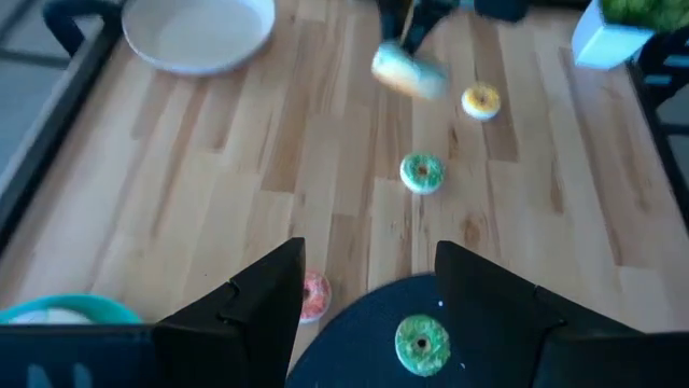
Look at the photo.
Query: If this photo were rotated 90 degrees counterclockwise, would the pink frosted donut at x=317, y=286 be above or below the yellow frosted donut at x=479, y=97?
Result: below
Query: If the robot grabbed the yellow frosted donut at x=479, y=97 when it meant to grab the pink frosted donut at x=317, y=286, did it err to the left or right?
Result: right
